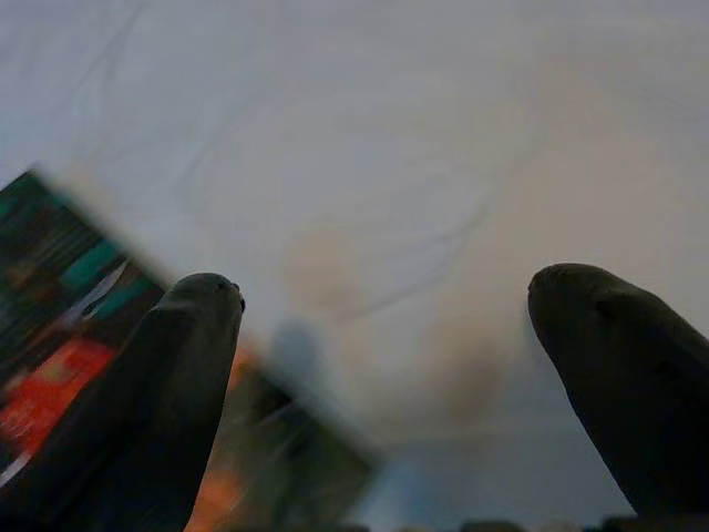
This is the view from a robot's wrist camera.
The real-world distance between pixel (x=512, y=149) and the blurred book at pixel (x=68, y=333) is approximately 16 centimeters.
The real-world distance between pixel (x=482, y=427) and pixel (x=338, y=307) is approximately 5 centimeters.
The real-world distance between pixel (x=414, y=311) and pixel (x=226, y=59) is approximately 15 centimeters.
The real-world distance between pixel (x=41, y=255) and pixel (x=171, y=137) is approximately 7 centimeters.
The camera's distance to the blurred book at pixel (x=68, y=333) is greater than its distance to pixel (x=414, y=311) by 3 centimeters.
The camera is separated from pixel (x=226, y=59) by 20 centimeters.
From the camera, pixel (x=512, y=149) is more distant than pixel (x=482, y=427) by 3 centimeters.
